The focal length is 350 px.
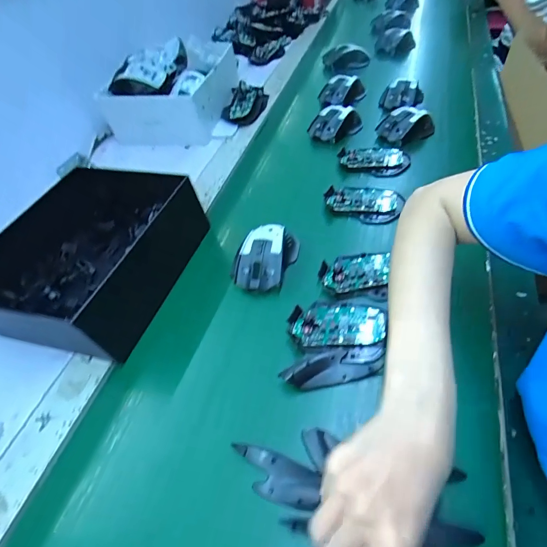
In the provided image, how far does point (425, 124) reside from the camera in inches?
22.69

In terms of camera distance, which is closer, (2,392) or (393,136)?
(2,392)

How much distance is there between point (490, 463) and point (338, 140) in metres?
0.536

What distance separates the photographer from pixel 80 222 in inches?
21.15

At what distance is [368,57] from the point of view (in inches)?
31.68

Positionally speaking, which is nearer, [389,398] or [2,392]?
[389,398]

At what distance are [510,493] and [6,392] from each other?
0.504 metres

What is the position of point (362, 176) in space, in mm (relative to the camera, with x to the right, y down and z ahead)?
(149, -156, 554)

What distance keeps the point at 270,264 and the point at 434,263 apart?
204mm

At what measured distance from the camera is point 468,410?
0.313 meters

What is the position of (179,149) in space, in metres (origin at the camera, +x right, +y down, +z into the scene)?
(-0.169, -0.232, 0.696)

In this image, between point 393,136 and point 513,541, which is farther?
point 393,136

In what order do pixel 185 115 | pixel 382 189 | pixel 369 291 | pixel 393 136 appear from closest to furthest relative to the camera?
pixel 369 291
pixel 382 189
pixel 393 136
pixel 185 115

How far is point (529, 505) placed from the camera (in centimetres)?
24.1

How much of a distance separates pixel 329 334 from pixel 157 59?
69.0 cm

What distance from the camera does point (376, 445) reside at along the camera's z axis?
0.200m

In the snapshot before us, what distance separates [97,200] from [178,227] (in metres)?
0.132

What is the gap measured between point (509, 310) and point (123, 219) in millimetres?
525

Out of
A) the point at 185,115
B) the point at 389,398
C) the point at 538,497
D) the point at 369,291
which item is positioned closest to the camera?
the point at 389,398

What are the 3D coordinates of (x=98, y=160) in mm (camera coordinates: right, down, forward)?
(-324, -213, 727)

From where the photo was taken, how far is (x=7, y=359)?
44.2 cm

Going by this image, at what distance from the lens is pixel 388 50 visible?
0.837 metres

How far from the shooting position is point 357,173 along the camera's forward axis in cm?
56.0
